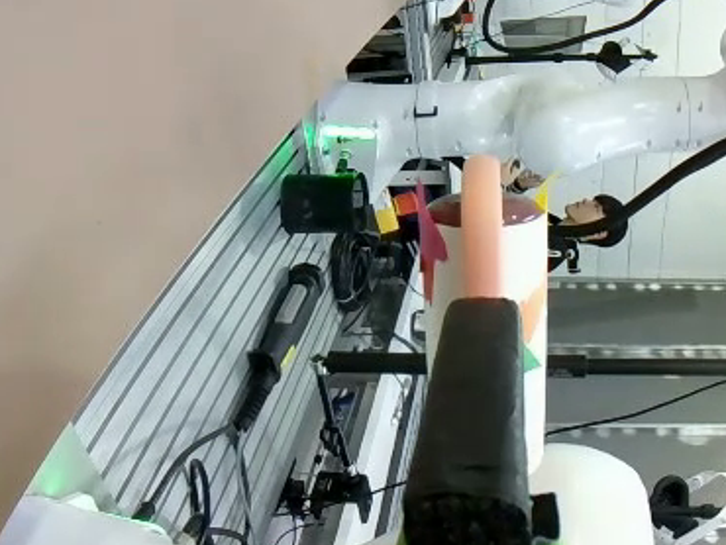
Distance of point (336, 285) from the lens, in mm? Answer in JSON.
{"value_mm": 1102}
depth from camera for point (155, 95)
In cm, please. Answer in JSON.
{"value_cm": 35.2}
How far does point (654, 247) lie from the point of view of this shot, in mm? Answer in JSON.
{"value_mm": 4239}
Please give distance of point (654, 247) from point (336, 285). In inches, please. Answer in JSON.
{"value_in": 144.1}
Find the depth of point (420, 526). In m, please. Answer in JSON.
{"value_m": 0.099}
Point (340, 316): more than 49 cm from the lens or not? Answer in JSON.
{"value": true}
